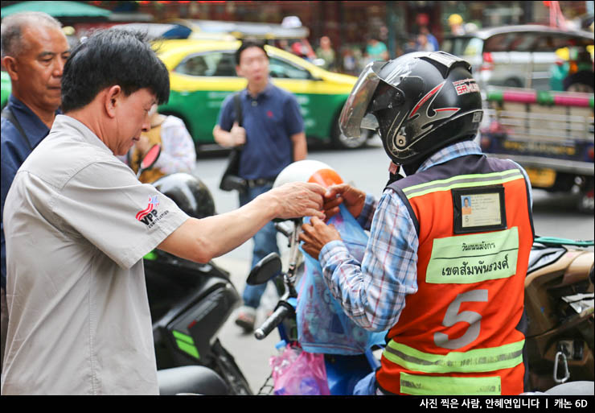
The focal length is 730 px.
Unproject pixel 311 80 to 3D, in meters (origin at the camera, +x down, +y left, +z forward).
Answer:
(-2.19, -0.25, 12.70)

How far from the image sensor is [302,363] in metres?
2.67

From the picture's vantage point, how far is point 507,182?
2111 millimetres

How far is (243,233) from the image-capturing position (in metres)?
2.10

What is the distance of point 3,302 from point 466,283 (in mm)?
2176

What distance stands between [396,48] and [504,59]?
5.79m

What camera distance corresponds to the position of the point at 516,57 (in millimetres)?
19234

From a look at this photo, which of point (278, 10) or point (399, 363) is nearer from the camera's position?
point (399, 363)

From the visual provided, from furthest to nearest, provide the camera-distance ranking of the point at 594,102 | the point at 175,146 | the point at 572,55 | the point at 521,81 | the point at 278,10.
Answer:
the point at 278,10 → the point at 521,81 → the point at 572,55 → the point at 594,102 → the point at 175,146

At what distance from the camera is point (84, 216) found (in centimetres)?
185

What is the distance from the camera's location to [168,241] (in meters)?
1.96

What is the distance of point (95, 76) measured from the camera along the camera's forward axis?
6.49 ft

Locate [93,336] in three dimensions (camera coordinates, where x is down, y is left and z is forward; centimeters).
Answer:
(34, 53, 189)

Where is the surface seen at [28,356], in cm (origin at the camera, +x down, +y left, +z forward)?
(39, 71, 191)

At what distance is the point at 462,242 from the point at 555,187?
258 inches

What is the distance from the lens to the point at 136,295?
77.9 inches

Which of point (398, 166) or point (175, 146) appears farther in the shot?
point (175, 146)

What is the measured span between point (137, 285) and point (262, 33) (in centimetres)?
1664

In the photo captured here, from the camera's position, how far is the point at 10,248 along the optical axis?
195cm

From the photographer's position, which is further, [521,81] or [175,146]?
[521,81]

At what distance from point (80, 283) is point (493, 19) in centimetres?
2736

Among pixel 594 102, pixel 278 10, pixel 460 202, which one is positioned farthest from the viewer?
pixel 278 10

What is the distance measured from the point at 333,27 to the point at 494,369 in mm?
22556
